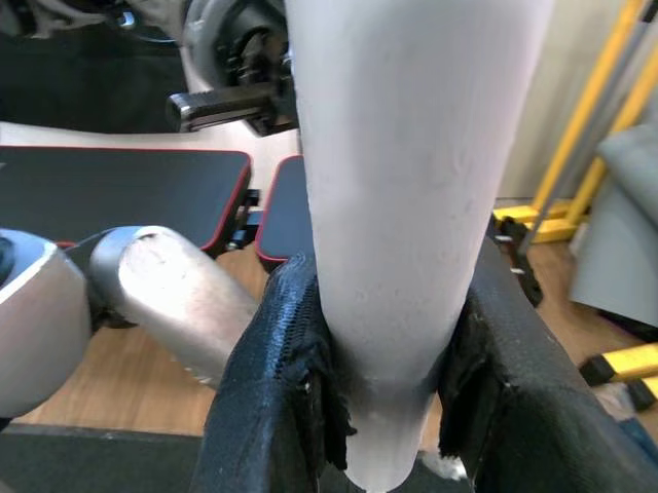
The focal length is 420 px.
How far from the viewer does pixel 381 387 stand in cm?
7.1

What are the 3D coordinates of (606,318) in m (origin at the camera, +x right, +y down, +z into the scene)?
(0.619, 0.172, 0.941)

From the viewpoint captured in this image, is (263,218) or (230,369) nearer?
(230,369)

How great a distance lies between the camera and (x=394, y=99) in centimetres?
5.0

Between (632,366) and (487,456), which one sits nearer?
(487,456)

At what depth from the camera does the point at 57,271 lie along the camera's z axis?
0.25 meters

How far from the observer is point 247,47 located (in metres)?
0.17

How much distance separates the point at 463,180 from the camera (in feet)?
0.18

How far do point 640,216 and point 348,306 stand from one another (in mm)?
1038

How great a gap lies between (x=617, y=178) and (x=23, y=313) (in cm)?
103.3

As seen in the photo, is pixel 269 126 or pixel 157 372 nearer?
pixel 269 126

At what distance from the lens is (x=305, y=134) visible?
0.06 metres

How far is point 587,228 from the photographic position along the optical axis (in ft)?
3.17

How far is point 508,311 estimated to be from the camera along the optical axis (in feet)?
0.21

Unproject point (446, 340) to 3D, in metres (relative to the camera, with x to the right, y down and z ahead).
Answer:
(0.019, 0.016, 0.068)

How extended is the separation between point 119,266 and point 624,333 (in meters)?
1.03

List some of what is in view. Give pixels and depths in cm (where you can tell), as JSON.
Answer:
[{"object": "black red-edged mat", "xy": [113, 191]}, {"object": "wooden floor", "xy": [113, 396], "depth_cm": 83.5}, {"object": "silver robot limb", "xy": [155, 299], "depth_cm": 29.2}, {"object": "fat white handle", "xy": [407, 195], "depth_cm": 5.3}]

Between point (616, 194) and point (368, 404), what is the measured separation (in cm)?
103.8
